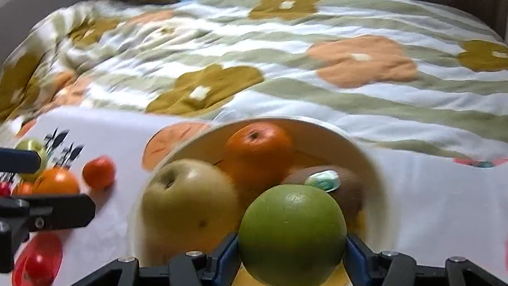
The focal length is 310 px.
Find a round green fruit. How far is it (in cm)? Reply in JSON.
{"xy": [293, 230], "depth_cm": 11.7}
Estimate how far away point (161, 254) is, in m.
0.207
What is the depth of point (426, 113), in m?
0.591
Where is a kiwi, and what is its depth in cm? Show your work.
Location: (348, 194)
Opposite edges: (302, 169), (362, 205)
Apparent size = sqrt((362 - 302)^2 + (205 - 169)^2) = 70 px
Physical size ≈ 5.0 cm
Distance = focal length * physical size / apparent size = 310 * 5.0 / 70 = 22.1 cm
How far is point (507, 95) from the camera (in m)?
0.561
